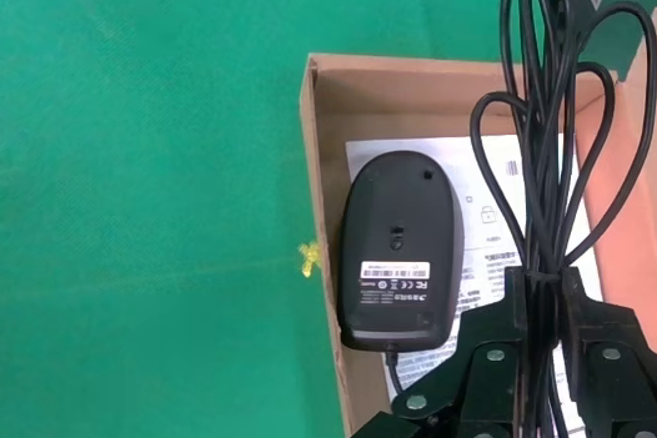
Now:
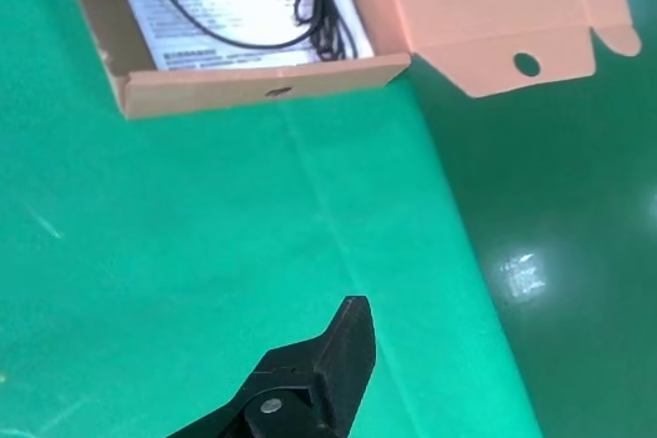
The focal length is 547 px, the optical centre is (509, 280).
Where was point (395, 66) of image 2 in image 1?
out of view
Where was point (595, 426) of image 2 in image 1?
out of view
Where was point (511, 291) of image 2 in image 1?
out of view
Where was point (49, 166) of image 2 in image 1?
out of view
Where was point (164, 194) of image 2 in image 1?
out of view
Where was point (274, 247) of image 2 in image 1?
out of view
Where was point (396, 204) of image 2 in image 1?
out of view
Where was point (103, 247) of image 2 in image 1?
out of view
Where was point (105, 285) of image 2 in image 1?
out of view
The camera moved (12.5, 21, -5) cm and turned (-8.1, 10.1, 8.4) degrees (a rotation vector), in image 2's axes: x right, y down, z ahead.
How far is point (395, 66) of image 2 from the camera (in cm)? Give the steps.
Same point in image 1: out of view, so can't triangulate
Depth by eye ~ 38.4 cm
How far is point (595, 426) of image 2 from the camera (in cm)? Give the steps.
Same point in image 1: out of view, so can't triangulate
Depth by eye ~ 50.3 cm
